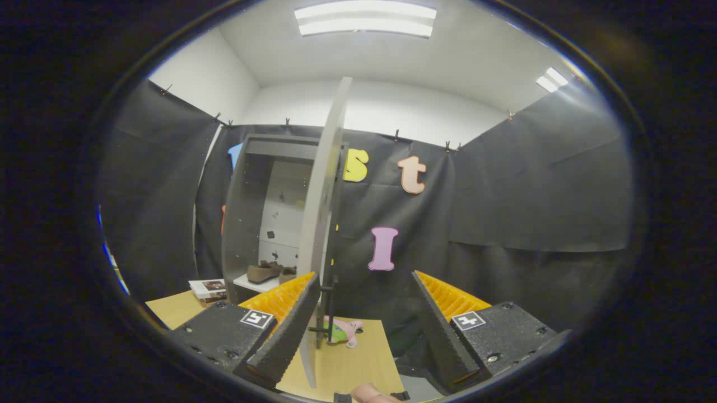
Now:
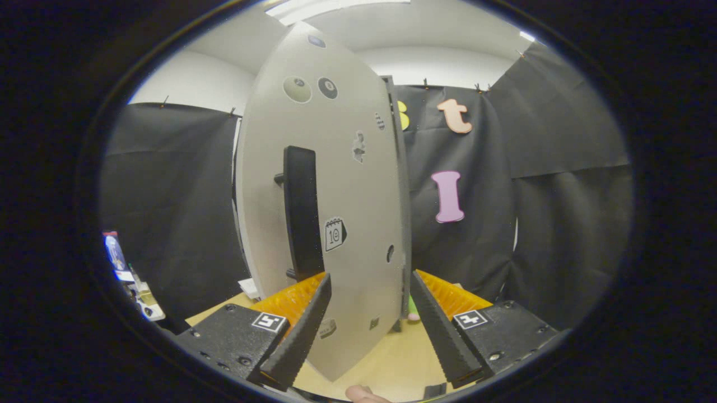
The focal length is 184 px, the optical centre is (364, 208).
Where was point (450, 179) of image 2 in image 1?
[388, 235]
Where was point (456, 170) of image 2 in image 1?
[396, 228]
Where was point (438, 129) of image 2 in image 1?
[391, 185]
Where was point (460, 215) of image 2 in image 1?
[390, 266]
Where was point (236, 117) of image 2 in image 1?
[219, 123]
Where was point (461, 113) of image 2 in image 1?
[419, 172]
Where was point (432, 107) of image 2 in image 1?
[393, 162]
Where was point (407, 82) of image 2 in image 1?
[379, 130]
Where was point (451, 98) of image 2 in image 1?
[415, 154]
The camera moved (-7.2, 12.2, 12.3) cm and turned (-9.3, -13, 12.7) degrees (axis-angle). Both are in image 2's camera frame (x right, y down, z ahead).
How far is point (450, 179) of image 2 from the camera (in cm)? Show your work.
Match in image 1: (388, 235)
Lens distortion: too large to triangulate
Depth by eye ≈ 91.3 cm
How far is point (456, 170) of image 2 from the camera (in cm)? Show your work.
Match in image 1: (396, 228)
Lens distortion: too large to triangulate
Depth by eye ≈ 90.1 cm
